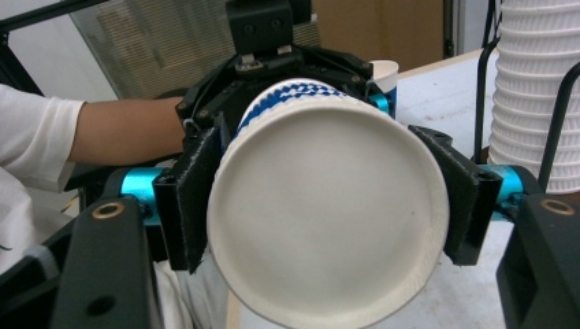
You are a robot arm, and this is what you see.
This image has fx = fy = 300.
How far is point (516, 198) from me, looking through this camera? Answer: about 7.5 centimetres
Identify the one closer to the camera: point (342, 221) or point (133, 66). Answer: point (342, 221)
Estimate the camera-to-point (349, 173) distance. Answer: about 7.4 centimetres
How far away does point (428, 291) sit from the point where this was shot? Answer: about 21.6 centimetres
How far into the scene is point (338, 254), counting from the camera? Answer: about 8.0 centimetres
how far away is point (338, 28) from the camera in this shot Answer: about 179.4 centimetres
